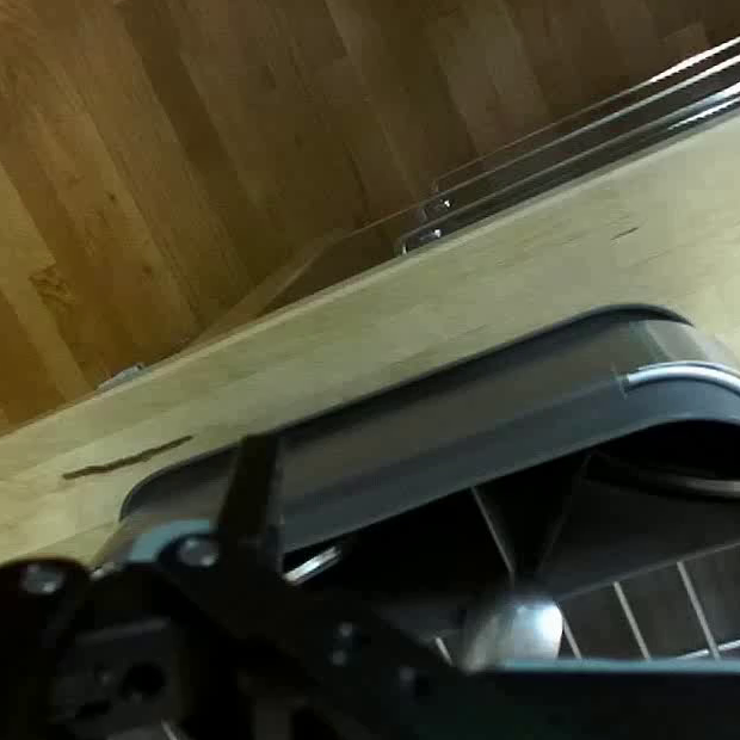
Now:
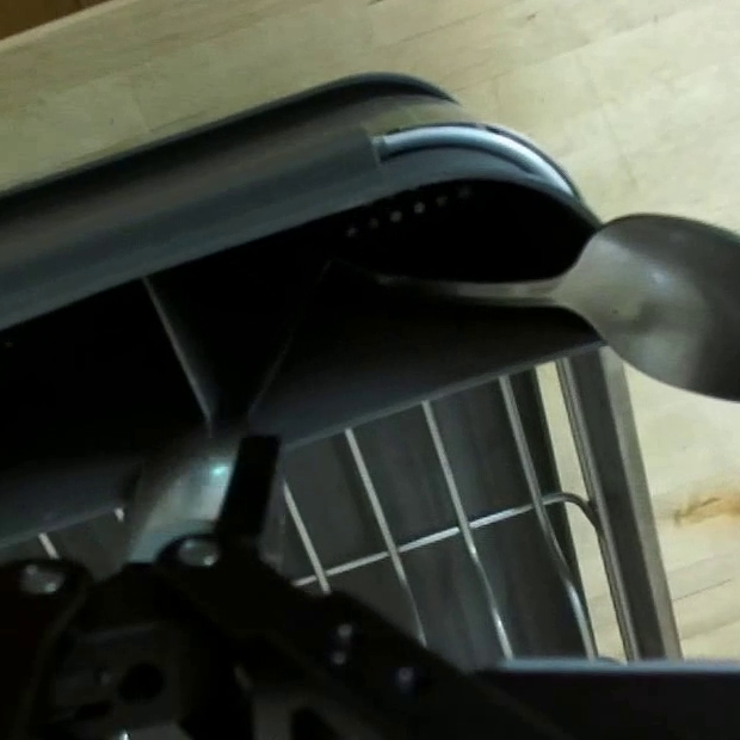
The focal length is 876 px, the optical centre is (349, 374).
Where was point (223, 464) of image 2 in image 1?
[523, 605]
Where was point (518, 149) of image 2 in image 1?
[729, 379]
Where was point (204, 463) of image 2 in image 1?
[510, 604]
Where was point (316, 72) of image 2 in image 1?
[573, 290]
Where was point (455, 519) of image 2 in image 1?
[705, 643]
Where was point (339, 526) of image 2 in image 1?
[604, 643]
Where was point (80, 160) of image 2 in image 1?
[399, 363]
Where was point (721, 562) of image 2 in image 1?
out of view
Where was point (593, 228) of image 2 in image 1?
out of view
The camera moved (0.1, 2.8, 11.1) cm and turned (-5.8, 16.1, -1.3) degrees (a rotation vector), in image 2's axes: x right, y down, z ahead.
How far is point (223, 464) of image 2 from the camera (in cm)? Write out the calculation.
Match in image 1: (523, 605)
Lens distortion: small
Without the rotation = (523, 605) rotated by (5.8, -16.1, 1.3) degrees = (269, 510)
Shift in x = 269 − 223 = 46 px
Pixels from centre = 269 − 349 = -80 px
Depth = (focal length × move right − pixels from centre × move ahead) ÷ shift = (876 × 0.1 − (-80) × 11.1) ÷ 46 = (87.6 − (-888)) ÷ 46 = 975.6 ÷ 46 = 21.2 cm
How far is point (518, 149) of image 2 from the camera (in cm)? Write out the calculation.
Match in image 1: (729, 379)
Lens distortion: small
Without the rotation = (729, 379) rotated by (5.8, -16.1, 1.3) degrees = (464, 298)
Shift in y = 298 − 149 = 149 px
Pixels from centre = 298 − 374 = -76 px
Depth = (focal length × move down − pixels from centre × move ahead) ÷ shift = (876 × 2.8 − (-76) × 11.1) ÷ 149 = (2452.8 − (-843.6)) ÷ 149 = 3296.4 ÷ 149 = 22.1 cm
